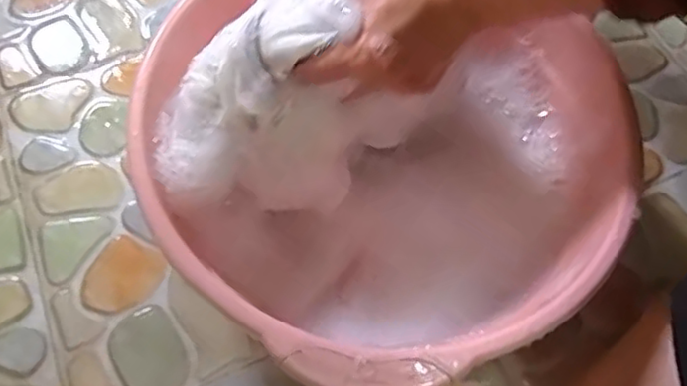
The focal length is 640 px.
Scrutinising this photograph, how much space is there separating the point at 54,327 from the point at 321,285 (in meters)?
0.197

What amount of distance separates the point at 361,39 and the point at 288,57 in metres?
0.048

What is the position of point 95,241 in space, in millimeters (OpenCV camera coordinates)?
(-194, 37, 511)

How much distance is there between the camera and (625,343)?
44.0 cm

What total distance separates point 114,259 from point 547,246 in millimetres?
326

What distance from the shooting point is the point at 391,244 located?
509mm

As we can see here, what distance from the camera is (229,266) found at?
48.9cm

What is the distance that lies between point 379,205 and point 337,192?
58mm

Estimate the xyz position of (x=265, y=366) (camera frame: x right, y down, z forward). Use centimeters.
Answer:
(-5.6, 12.4, 47.9)

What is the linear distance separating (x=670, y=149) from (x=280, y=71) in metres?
0.383

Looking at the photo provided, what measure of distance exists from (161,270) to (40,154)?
0.490 ft

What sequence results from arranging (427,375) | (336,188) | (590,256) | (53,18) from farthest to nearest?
(53,18) > (336,188) > (590,256) > (427,375)

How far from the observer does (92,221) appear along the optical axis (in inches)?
20.34

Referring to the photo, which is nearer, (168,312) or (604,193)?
(604,193)

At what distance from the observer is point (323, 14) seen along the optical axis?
1.265 feet

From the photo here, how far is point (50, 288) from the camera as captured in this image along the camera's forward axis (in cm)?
49.3

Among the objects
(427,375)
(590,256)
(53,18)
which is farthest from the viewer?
(53,18)

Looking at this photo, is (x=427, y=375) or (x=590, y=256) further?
(x=590, y=256)

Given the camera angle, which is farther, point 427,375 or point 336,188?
point 336,188

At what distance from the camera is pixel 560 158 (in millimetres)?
503

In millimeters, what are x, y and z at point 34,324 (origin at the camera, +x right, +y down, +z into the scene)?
(-226, 95, 482)

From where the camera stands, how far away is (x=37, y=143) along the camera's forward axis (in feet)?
1.773

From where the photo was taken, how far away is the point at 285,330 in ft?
1.202
